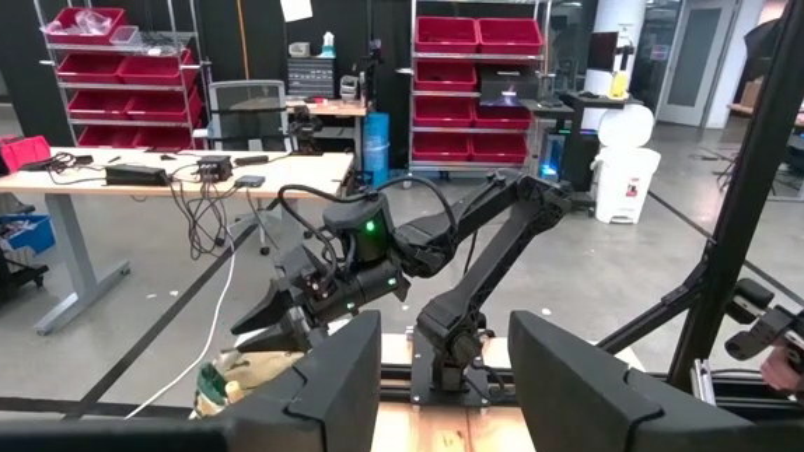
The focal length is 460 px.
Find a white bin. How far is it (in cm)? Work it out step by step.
Position in the image: (625, 165)
Endpoints: (627, 147), (627, 223)
Span in pixels = 223 - 147 = 76 px
Actual span ~ 60.4 cm
Depth = focal length * actual span / span in pixels = 460 * 60.4 / 76 = 365.6 cm
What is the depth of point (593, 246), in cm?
333.2
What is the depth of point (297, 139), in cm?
279.3
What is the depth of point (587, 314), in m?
2.535
